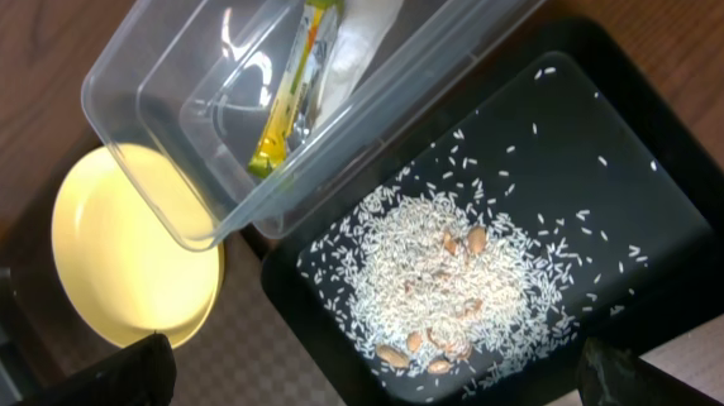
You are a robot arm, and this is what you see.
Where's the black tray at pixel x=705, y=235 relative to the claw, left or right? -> right
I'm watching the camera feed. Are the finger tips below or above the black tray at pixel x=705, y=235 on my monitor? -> below
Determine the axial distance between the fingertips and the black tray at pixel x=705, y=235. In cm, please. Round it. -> 15 centimetres
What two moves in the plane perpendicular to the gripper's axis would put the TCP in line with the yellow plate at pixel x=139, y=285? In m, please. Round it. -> left 0.22 metres; down 0.14 metres
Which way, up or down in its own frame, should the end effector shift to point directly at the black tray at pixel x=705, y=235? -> down
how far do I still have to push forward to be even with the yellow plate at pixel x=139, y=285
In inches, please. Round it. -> 10 inches
